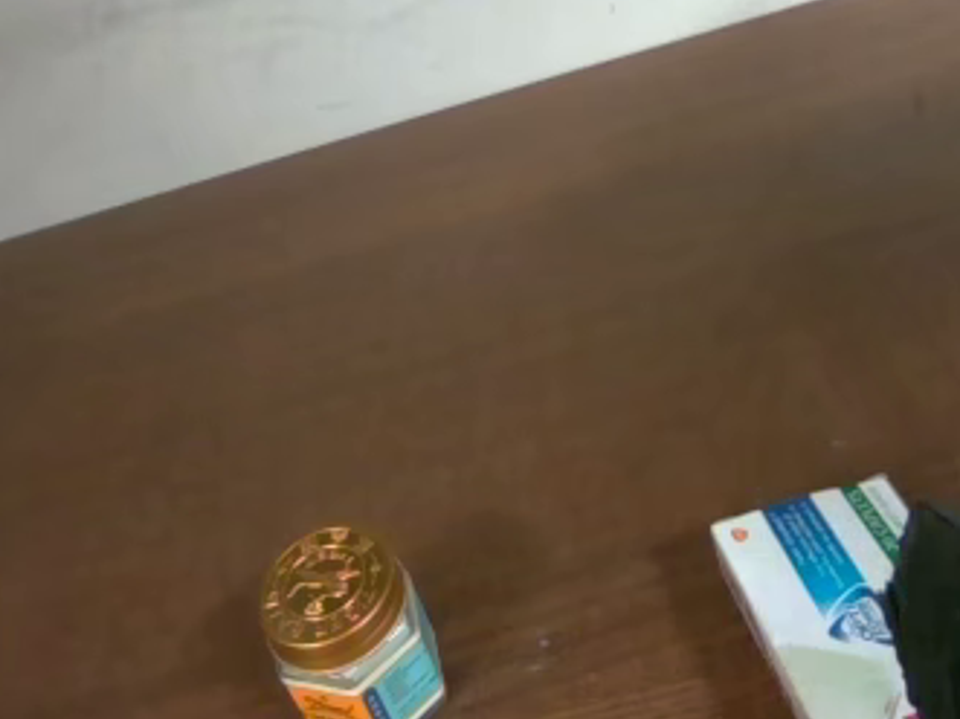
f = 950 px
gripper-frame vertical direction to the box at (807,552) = Down.
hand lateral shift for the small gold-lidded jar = 2.4 cm left.
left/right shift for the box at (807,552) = 9.5 cm right.
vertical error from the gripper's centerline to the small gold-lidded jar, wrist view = 12.4 cm down.
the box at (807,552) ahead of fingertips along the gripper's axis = 11.2 cm.
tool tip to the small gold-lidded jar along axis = 9.4 cm.
